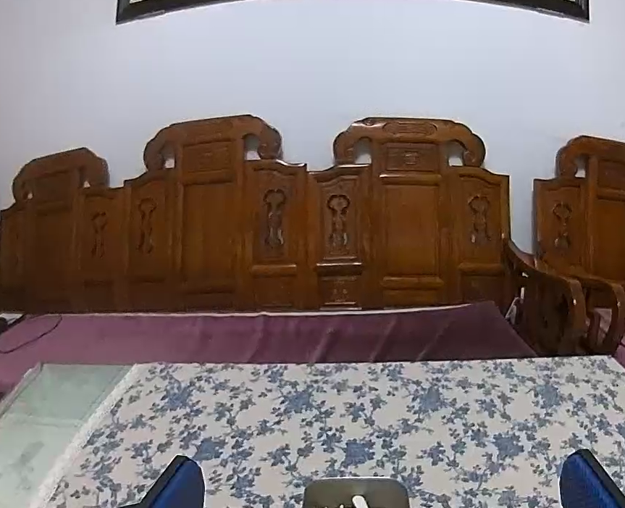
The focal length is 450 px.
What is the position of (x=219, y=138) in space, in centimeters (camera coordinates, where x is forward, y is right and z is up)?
(155.4, -34.2, 42.2)

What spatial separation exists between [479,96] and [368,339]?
95.1cm

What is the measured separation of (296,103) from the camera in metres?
1.533

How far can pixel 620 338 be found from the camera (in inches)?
35.00

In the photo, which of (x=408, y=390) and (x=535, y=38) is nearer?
(x=408, y=390)

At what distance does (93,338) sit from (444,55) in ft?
5.054

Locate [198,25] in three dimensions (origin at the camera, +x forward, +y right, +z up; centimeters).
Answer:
(150.3, -45.4, 87.5)

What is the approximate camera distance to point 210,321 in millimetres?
1440

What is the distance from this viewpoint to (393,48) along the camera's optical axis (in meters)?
1.457

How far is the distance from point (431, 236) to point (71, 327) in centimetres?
134.0

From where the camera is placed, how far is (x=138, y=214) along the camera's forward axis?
1602 millimetres

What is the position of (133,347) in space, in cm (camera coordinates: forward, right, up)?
(127.9, -56.0, -26.5)

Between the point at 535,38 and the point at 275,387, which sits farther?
the point at 535,38

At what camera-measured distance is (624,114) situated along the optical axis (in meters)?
1.381

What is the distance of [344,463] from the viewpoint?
0.581 m

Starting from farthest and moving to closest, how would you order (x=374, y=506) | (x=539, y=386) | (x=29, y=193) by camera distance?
1. (x=29, y=193)
2. (x=539, y=386)
3. (x=374, y=506)

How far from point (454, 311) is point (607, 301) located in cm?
50.6

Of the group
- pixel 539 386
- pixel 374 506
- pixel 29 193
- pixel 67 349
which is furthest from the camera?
pixel 29 193

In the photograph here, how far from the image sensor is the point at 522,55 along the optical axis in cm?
140.2

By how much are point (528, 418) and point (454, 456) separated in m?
0.173

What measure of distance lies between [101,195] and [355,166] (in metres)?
0.985

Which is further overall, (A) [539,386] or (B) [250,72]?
(B) [250,72]

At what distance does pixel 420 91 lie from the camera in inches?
58.20
